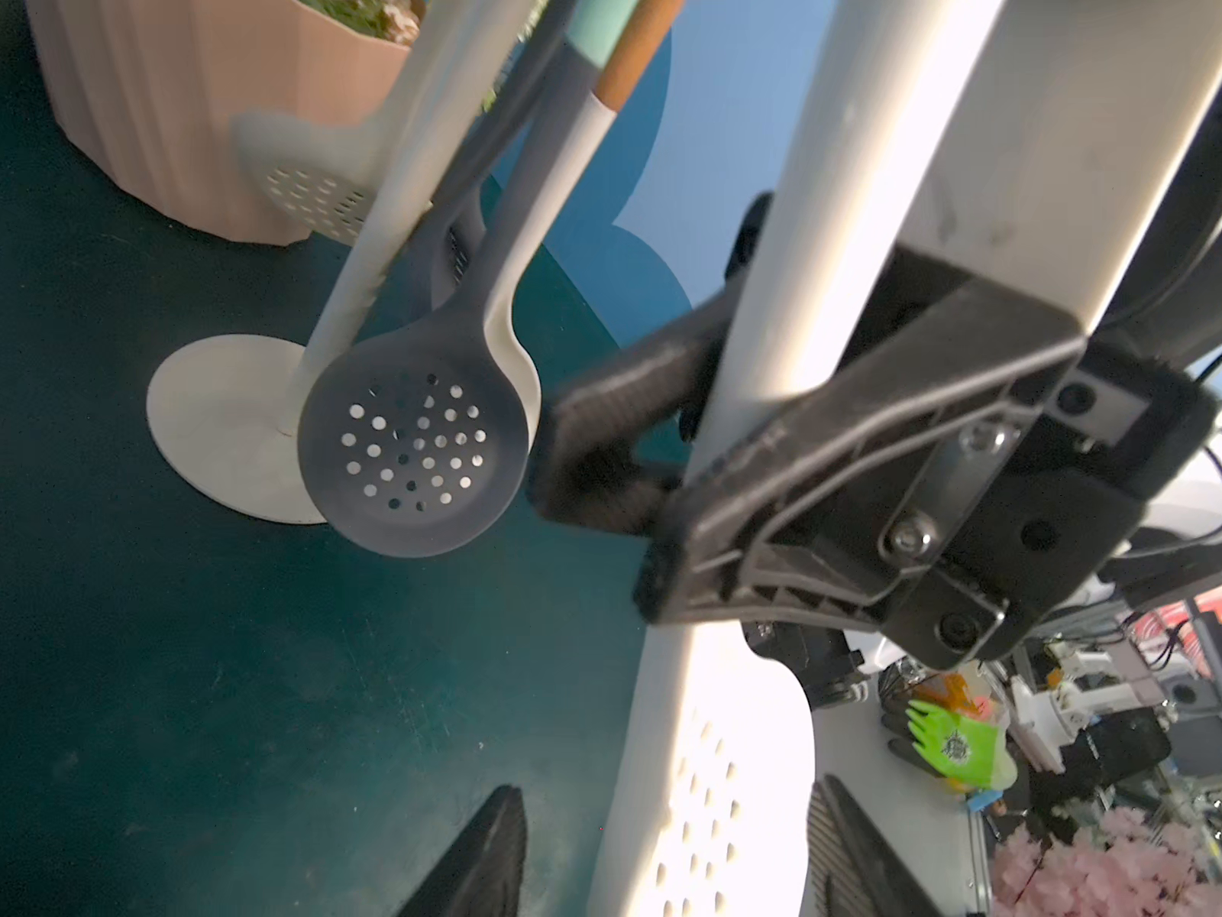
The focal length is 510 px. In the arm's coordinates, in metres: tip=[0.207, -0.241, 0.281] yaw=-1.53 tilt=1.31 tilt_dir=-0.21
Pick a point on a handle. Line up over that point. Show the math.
Handle: at (648, 40)
Going straight down, the gripper lands at: (659, 790)
Gap right in the image ≈ -0.054 m
Gap up in the image ≈ 0.193 m
Image right, in the arm's axes = (cos(yaw), sin(yaw)) = (cos(-1.53), sin(-1.53)) = (0.041, -0.999)
Image up, in the arm's axes = (-sin(yaw), cos(yaw)) = (0.999, 0.041)
Move = gap right × image right + gap up × image up = -0.054 × (0.041, -0.999) + 0.193 × (0.999, 0.041) = (0.191, 0.062) m
New position = tip + move = (0.207, -0.241) + (0.191, 0.062) = (0.398, -0.179) m
Length of the move = √(0.191² + 0.062²) = 0.201 m
Lined up before moving (within 0.02 m)? 0.201 ≥ 0.02, so no
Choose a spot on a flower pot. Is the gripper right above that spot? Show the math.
Flower pot: at (154, 71)
Going straight down, the gripper lands at: (659, 790)
Gap right in the image ≈ -0.236 m
Gap up in the image ≈ 0.325 m
Image right, in the arm's axes = (cos(yaw), sin(yaw)) = (cos(-1.53), sin(-1.53)) = (0.041, -0.999)
Image up, in the arm's axes = (-sin(yaw), cos(yaw)) = (0.999, 0.041)
Move = gap right × image right + gap up × image up = -0.236 × (0.041, -0.999) + 0.325 × (0.999, 0.041) = (0.315, 0.249) m
New position = tip + move = (0.207, -0.241) + (0.315, 0.249) = (0.522, 0.008) m
Length of the move = √(0.315² + 0.249²) = 0.402 m
Lined up (within 0.02 m)? 0.402 ≥ 0.02, so no
